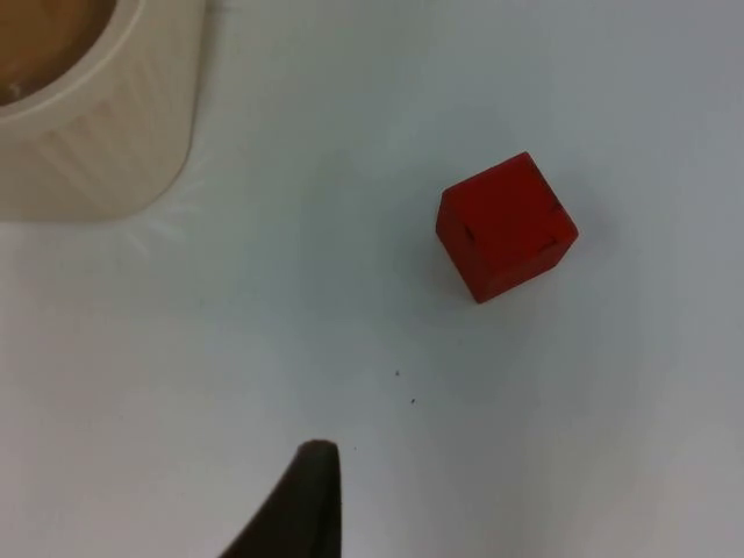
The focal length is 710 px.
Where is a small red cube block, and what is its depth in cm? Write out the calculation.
Pixel: (505, 229)
Edge pixels: (451, 256), (555, 196)
Size in pixels = √((555 - 451)² + (256 - 196)²) = 120 px
Physical size ≈ 6.3 cm
Distance from the camera = focal length · physical size / size in pixels = 710 · 6.3 / 120 = 37.3 cm
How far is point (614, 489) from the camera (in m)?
0.358
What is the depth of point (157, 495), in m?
0.356
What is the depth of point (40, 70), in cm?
27.6
